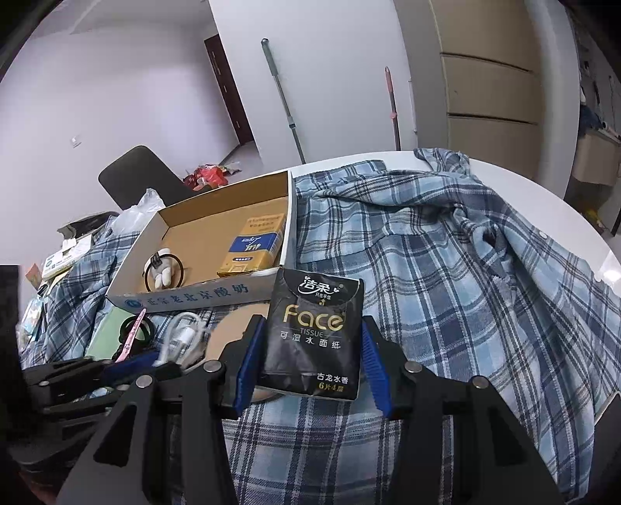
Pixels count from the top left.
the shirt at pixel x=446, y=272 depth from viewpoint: 181 mm.
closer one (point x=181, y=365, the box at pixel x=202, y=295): Point x=181, y=365.
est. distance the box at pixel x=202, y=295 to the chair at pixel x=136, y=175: 945 mm.
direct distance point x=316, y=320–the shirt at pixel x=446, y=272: 136 mm.
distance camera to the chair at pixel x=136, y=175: 775 mm.
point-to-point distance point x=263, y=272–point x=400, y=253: 122 mm.
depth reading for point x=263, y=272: 185 mm.
